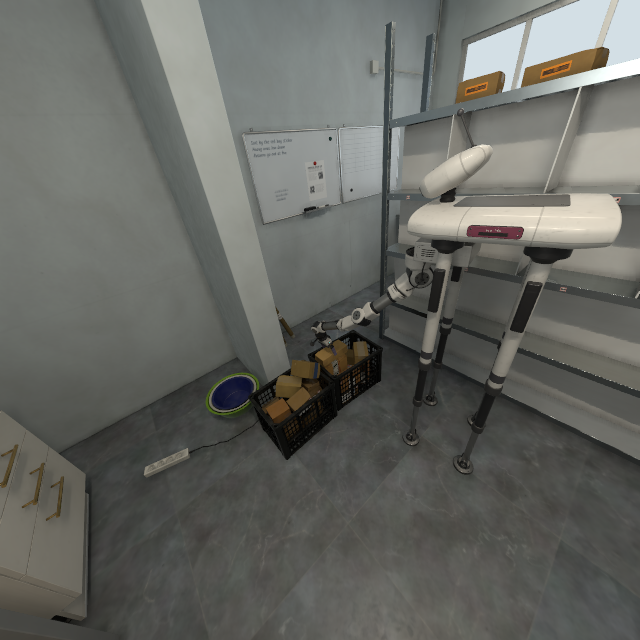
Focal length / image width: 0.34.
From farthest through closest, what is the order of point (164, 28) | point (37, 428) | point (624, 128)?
1. point (37, 428)
2. point (624, 128)
3. point (164, 28)

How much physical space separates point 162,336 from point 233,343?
540 mm

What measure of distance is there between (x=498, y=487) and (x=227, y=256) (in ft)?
5.90

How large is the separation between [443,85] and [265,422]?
3.76 m

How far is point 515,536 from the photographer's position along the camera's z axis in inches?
41.67

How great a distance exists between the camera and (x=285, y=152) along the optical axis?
1909 millimetres

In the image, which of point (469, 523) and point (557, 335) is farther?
point (557, 335)

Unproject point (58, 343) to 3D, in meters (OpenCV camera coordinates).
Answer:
(-1.584, 0.142, 1.466)

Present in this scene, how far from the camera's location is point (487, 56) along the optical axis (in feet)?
7.68

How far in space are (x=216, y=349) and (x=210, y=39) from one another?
2058 mm

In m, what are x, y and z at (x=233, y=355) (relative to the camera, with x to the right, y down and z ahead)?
(-0.816, 0.335, 2.283)

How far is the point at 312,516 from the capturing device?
120.3cm

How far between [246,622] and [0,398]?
5.807 feet

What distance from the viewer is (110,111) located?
1.27 meters

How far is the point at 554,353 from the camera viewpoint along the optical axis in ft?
4.35

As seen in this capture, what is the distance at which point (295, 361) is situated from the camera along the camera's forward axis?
5.134 ft

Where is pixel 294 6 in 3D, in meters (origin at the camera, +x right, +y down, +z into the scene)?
(-0.170, -2.095, 1.618)

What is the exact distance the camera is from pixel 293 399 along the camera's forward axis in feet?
4.63

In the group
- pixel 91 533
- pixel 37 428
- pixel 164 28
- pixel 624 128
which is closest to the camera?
pixel 164 28

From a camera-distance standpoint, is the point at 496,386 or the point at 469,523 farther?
the point at 469,523

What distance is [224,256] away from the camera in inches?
49.79

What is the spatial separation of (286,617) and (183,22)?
2.24m

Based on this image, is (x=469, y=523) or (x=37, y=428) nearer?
(x=469, y=523)
